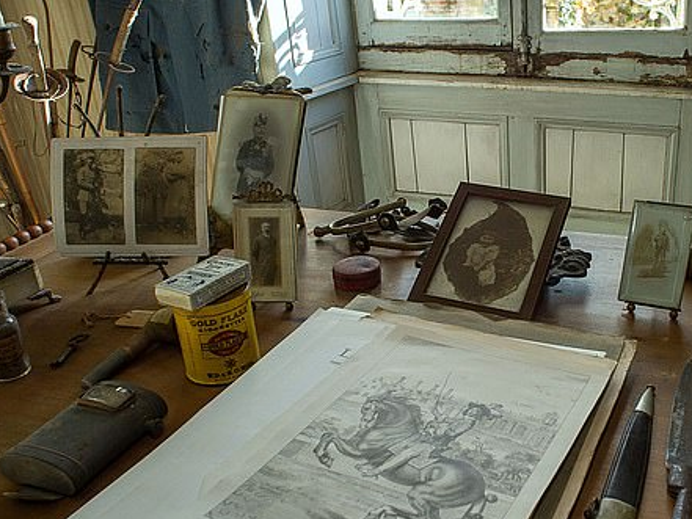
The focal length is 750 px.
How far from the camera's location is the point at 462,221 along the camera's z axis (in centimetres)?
108

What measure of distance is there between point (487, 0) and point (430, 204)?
1827 mm

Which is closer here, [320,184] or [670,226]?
[670,226]

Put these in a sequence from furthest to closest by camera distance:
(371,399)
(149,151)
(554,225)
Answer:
1. (149,151)
2. (554,225)
3. (371,399)

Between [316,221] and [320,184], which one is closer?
[316,221]

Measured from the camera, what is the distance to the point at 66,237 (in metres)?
1.39

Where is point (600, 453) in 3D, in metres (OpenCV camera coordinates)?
(0.27, 0.20, 0.75)

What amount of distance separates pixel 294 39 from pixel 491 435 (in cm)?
237

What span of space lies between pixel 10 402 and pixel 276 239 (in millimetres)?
400

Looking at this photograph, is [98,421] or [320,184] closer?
[98,421]

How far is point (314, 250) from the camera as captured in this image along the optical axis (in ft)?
4.50

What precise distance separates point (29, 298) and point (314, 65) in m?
1.95

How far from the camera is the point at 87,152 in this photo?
1358mm

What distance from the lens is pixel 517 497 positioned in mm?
680

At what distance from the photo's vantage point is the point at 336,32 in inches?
123

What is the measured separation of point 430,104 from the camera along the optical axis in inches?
123

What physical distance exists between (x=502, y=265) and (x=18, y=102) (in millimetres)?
2817

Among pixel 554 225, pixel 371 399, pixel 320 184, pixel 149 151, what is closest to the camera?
pixel 371 399

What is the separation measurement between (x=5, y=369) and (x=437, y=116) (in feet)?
7.68

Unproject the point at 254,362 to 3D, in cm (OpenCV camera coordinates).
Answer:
(-11, 13, 100)

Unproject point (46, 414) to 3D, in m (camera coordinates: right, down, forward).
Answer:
(-0.35, 0.19, 0.99)

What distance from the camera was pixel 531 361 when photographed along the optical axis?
0.89 metres

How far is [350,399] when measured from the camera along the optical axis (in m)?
0.87
